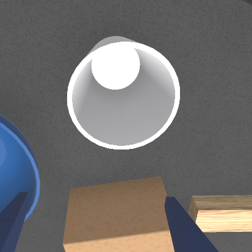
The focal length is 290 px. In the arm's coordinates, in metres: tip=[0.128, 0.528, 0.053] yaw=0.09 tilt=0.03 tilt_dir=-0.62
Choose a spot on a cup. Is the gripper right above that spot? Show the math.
Cup: at (123, 94)
Where the gripper would land: (97, 141)
Error right in the picture ≈ 0.023 m
Error up in the picture ≈ 0.008 m
Picture right, in the arm's axes = (cos(yaw), sin(yaw)) = (cos(0.09), sin(0.09)) = (0.996, 0.090)
Picture up, in the arm's axes = (-sin(yaw), cos(yaw)) = (-0.090, 0.996)
Move = error right × picture right + error up × picture up = 0.023 × (0.996, 0.090) + 0.008 × (-0.090, 0.996) = (0.022, 0.010) m
New position = tip + move = (0.128, 0.528) + (0.022, 0.010) = (0.150, 0.538) m
Distance to move = √(0.022² + 0.010²) = 0.024 m
Lined up (within 0.02 m)? 0.024 ≥ 0.02, so no
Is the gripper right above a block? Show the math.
Block: at (229, 213)
Where the gripper would land: (97, 141)
Error right in the picture ≈ 0.149 m
Error up in the picture ≈ -0.121 m
Picture right, in the arm's axes = (cos(yaw), sin(yaw)) = (cos(0.09), sin(0.09)) = (0.996, 0.090)
Picture up, in the arm's axes = (-sin(yaw), cos(yaw)) = (-0.090, 0.996)
Move = error right × picture right + error up × picture up = 0.149 × (0.996, 0.090) + (-0.121) × (-0.090, 0.996) = (0.159, -0.107) m
New position = tip + move = (0.128, 0.528) + (0.159, -0.107) = (0.287, 0.421) m
Distance to move = √(0.159² + (-0.107)²) = 0.192 m
Lined up (within 0.02 m)? 0.192 ≥ 0.02, so no
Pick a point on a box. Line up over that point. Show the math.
Box: at (121, 238)
Where the gripper would land: (97, 141)
Error right in the picture ≈ 0.024 m
Error up in the picture ≈ -0.102 m
Picture right, in the arm's axes = (cos(yaw), sin(yaw)) = (cos(0.09), sin(0.09)) = (0.996, 0.090)
Picture up, in the arm's axes = (-sin(yaw), cos(yaw)) = (-0.090, 0.996)
Move = error right × picture right + error up × picture up = 0.024 × (0.996, 0.090) + (-0.102) × (-0.090, 0.996) = (0.033, -0.099) m
New position = tip + move = (0.128, 0.528) + (0.033, -0.099) = (0.161, 0.429) m
Distance to move = √(0.033² + (-0.099)²) = 0.104 m
Lined up before the move (within 0.02 m)? 0.104 ≥ 0.02, so no
